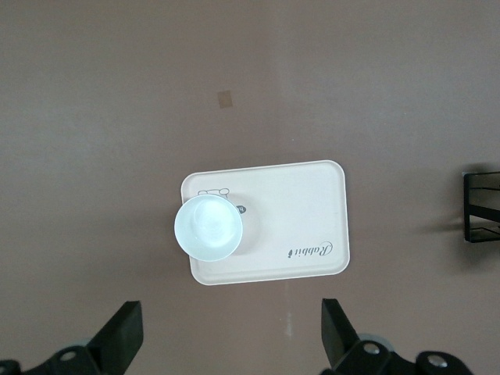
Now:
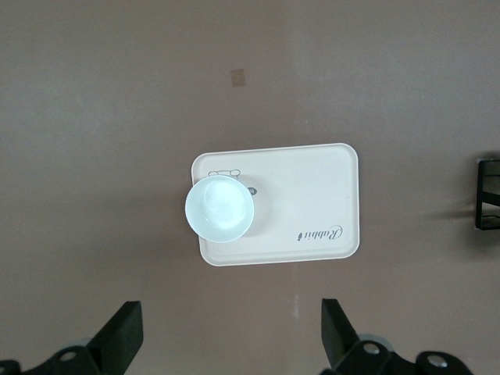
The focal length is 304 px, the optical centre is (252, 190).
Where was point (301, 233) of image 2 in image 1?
[291, 250]
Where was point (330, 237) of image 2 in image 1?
[321, 254]
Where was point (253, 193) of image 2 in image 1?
[242, 211]
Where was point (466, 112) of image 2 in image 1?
[447, 127]
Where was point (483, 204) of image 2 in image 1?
[471, 216]
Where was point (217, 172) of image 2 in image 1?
[206, 191]
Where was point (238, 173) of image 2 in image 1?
[227, 191]
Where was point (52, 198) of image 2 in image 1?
[44, 221]
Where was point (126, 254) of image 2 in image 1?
[117, 275]
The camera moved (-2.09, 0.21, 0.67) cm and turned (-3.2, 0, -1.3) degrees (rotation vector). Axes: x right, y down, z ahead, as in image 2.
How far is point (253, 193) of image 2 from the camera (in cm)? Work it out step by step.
In image 1: (242, 211)
Lens distortion: small
Without the rotation = (242, 211) rotated by (3.2, 0, 1.3) degrees = (242, 194)
Shift in x = 242 - 253 = -11 px
Pixels from centre = 242 - 252 = -10 px
Depth = (focal length * move right - pixels from centre * move ahead) / shift = (304 * (-2.09) - (-10) * 0.67) / (-11) = (-635.36 - (-6.7)) / (-11) = -628.66 / (-11) = 57.2 cm
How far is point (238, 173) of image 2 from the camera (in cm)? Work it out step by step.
In image 1: (227, 191)
Lens distortion: small
Without the rotation = (227, 191) rotated by (3.2, 0, 1.3) degrees = (227, 173)
Shift in x = 227 - 238 = -11 px
Pixels from centre = 227 - 252 = -25 px
Depth = (focal length * move right - pixels from centre * move ahead) / shift = (304 * (-2.09) - (-25) * 0.67) / (-11) = (-635.36 - (-16.75)) / (-11) = -618.61 / (-11) = 56.2 cm
